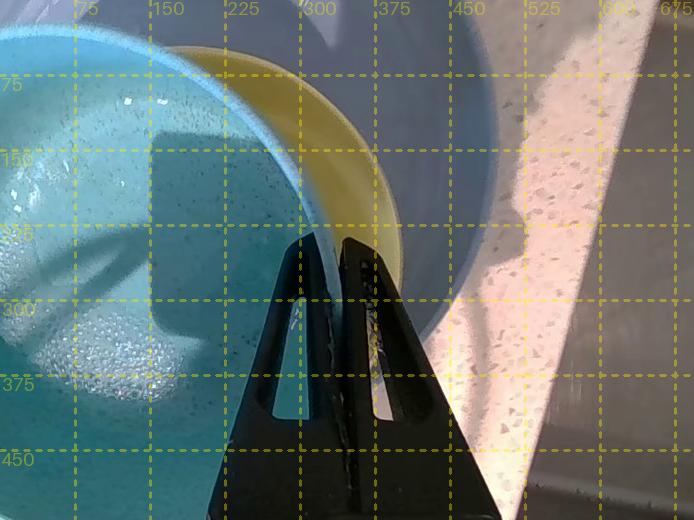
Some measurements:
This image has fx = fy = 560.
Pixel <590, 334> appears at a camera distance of 479 mm.
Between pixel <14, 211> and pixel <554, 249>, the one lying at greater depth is pixel <554, 249>.
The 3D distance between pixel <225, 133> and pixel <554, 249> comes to 147 mm.
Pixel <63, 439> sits 140 mm from the camera.
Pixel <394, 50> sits 204 mm from the camera.
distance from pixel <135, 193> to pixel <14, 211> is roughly 36 mm
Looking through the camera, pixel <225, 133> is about 142 mm away.
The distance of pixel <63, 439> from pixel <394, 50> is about 168 mm.
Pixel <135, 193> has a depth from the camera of 148 mm.
